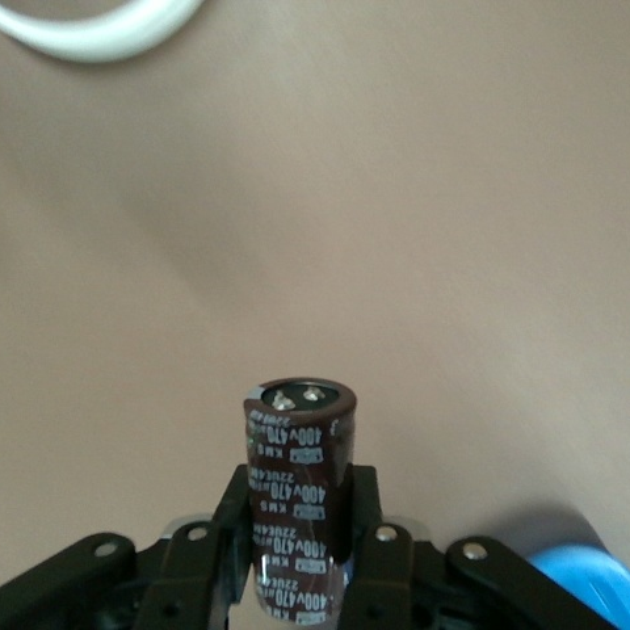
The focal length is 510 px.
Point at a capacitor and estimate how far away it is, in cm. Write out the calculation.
Pixel: (298, 419)
Edge pixels: (251, 501), (351, 501)
Size in pixels = 351 − 251 = 100 px
Physical size ≈ 2.6 cm
Depth = focal length × physical size / size in pixels = 510 × 2.6 / 100 = 13.3 cm
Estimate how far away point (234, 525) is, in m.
0.13
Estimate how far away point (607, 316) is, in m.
0.29
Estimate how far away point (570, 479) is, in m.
0.31
